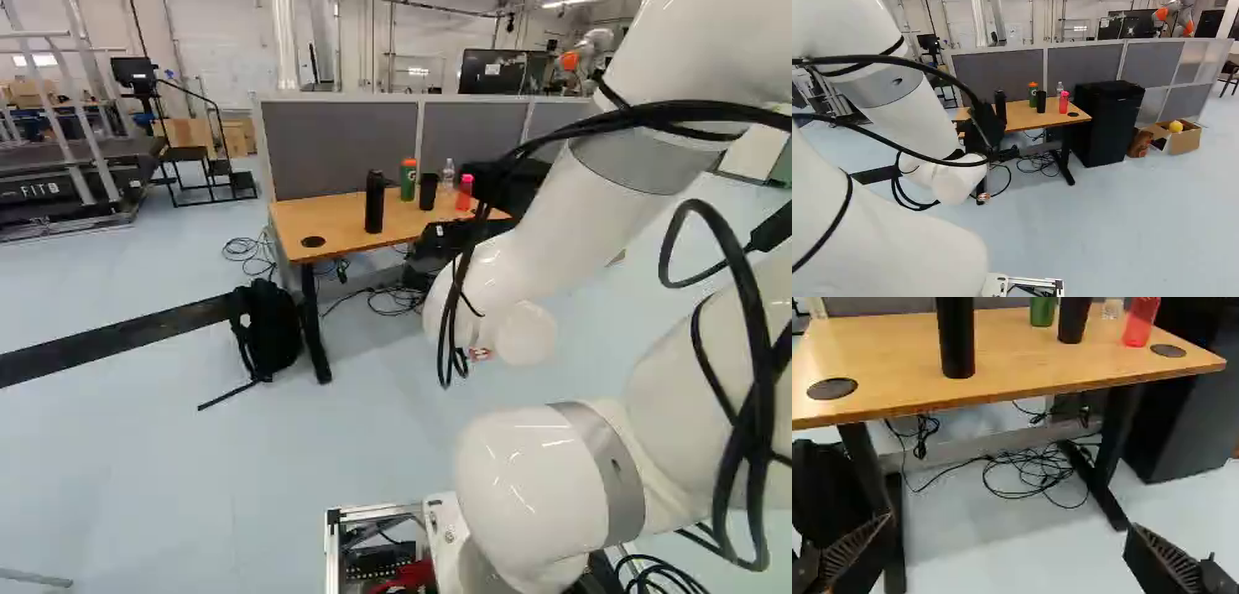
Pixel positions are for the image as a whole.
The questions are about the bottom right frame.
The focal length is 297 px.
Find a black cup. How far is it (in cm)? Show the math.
Pixel: (1077, 308)
Edges: (1059, 304), (1089, 308)
Size in the image = √((1089 - 1059)² + (308 - 304)²) = 30 px
Actual size ≈ 7.6 cm
Depth = focal length × actual size / size in the image = 297 × 7.6 / 30 = 75.2 cm
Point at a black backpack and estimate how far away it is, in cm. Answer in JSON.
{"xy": [813, 490], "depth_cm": 88.2}
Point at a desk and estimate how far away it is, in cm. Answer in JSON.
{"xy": [891, 381], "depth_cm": 63.0}
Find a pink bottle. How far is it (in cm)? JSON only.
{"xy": [1144, 311], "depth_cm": 76.2}
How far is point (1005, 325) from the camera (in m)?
0.938
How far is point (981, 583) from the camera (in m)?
1.006
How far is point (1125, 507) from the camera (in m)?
1.314
